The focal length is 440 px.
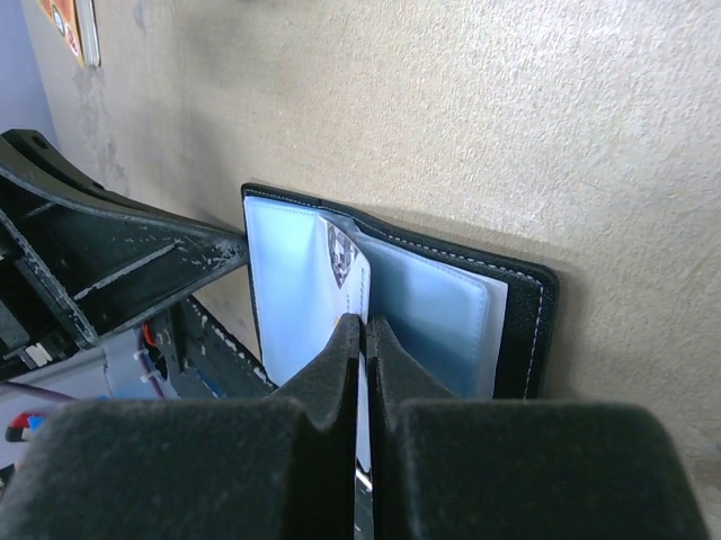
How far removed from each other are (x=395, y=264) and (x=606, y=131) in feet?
0.236

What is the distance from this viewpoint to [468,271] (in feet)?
0.417

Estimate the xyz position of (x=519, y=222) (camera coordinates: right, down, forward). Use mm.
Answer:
(40, -14, 116)

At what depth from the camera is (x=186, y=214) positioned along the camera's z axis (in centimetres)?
28.8

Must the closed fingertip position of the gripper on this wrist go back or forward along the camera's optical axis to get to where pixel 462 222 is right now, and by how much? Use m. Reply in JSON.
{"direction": "back", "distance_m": 0.020}

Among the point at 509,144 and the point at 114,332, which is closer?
the point at 509,144

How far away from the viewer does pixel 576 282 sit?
0.359 ft

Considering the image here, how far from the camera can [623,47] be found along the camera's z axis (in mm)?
88

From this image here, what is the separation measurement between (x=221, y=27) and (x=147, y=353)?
37.7cm

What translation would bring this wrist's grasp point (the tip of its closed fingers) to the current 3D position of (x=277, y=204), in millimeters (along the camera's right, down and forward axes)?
(-37, -46, 37)

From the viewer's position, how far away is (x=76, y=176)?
210mm

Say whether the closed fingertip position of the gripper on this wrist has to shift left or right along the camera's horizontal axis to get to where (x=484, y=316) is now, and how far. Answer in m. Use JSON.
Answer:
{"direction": "right", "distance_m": 0.034}

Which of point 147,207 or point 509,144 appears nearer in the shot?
point 509,144

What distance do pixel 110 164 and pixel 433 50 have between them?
36.6cm

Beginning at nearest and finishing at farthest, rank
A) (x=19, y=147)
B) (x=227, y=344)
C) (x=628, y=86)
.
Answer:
1. (x=628, y=86)
2. (x=19, y=147)
3. (x=227, y=344)

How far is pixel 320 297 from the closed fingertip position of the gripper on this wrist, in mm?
38

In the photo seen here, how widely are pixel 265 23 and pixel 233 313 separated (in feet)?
0.556

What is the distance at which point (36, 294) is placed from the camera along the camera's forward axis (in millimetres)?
188

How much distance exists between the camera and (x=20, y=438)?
2.855 feet

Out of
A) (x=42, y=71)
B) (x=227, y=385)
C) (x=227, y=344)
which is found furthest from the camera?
(x=42, y=71)

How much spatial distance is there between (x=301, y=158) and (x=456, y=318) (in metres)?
0.093

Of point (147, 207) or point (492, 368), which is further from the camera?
point (147, 207)

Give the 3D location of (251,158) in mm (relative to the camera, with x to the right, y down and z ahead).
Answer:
(-54, -55, 207)

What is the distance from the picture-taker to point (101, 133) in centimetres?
38.0

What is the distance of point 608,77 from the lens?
9.1 centimetres

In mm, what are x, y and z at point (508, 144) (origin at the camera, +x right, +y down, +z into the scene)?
(36, -33, 112)
